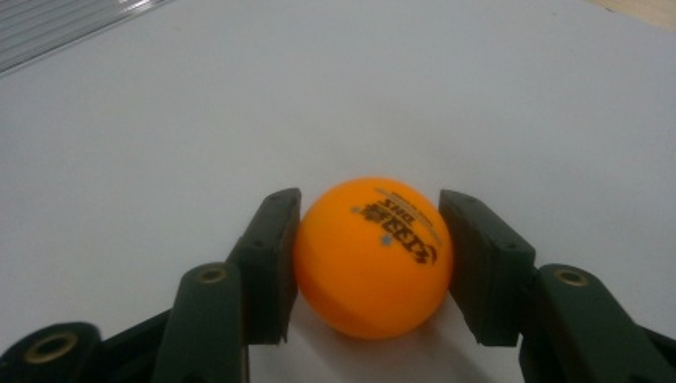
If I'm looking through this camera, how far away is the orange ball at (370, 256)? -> 2.7in
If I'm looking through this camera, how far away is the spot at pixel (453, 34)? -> 7.1in
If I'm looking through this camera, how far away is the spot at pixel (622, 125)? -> 5.7in
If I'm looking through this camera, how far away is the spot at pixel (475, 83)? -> 6.3in
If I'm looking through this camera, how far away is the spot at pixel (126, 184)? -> 5.3in
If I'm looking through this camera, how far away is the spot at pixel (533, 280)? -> 2.6in
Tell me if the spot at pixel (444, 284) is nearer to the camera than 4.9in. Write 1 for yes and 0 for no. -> 1
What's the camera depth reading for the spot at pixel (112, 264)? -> 4.6in
